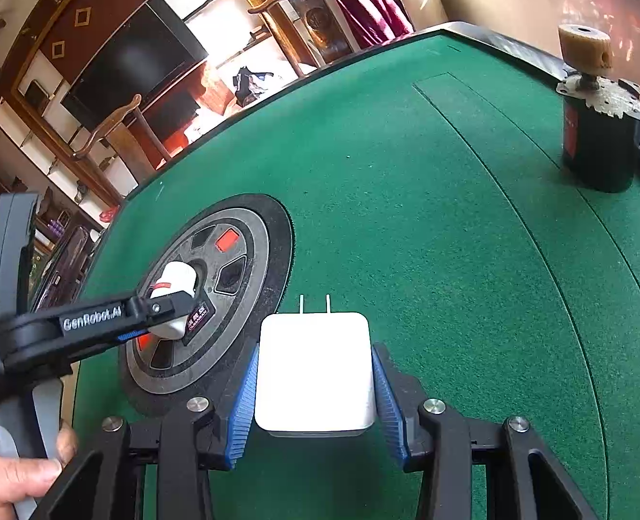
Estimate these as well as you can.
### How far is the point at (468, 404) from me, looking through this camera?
It's about 9.8 cm away.

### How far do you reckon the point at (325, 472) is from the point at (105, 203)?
Close to 316.0 cm.

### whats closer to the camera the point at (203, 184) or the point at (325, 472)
That would be the point at (325, 472).

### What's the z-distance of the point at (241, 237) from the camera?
Roughly 24.4 cm.

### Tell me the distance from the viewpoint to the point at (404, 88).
It's roughly 28.0 cm from the lens.

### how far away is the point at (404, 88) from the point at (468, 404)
Looks like 31.1 cm.

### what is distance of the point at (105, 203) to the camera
It's 234.3 cm away.

